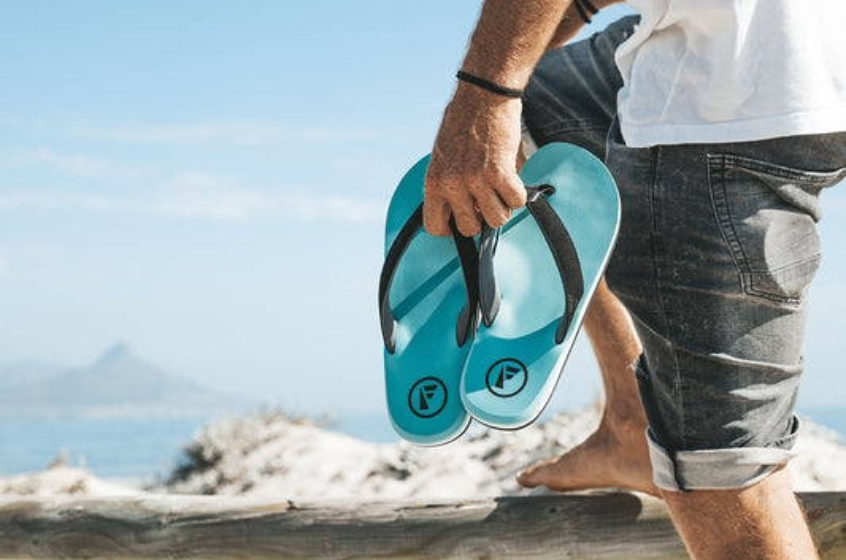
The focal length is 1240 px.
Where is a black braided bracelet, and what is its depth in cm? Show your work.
Position in the image: (489, 84)
Endpoints: (456, 75), (521, 95)
Apparent size = √((521 - 456)² + (95 - 75)²) = 68 px
Actual size ≈ 6.8 cm
Distance from the camera = focal length · actual size / apparent size = 1240 · 6.8 / 68 = 124.0 cm
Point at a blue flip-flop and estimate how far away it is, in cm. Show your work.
Position in the image: (424, 318)
Endpoints: (418, 162), (430, 444)
Apparent size = √((430 - 418)² + (444 - 162)²) = 282 px
Actual size ≈ 32.1 cm
Distance from the camera = focal length · actual size / apparent size = 1240 · 32.1 / 282 = 141.1 cm
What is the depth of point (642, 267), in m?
1.248
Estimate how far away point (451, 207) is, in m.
1.287
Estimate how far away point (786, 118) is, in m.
1.174
